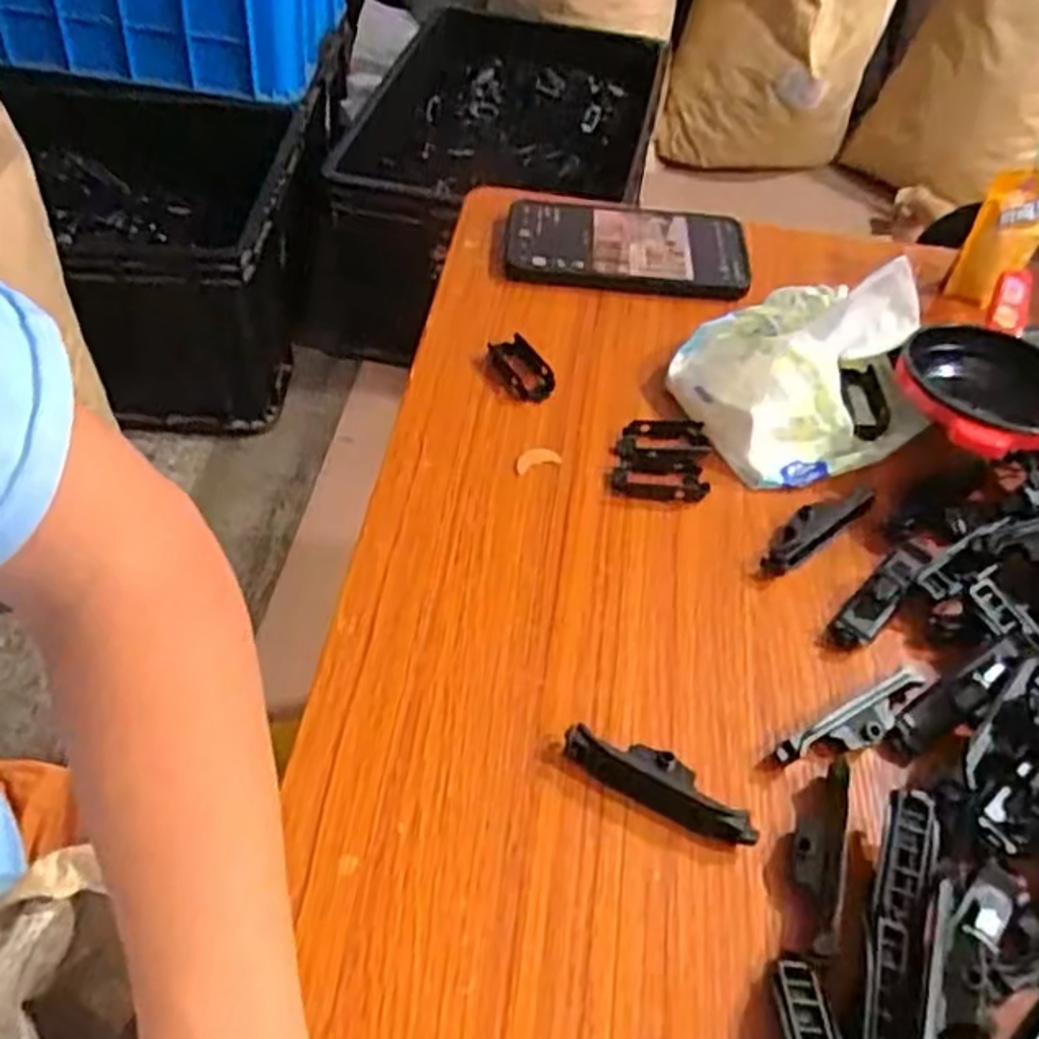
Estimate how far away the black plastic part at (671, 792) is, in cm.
37.4
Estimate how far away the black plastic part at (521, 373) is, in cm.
54.4
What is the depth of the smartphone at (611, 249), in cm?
62.5
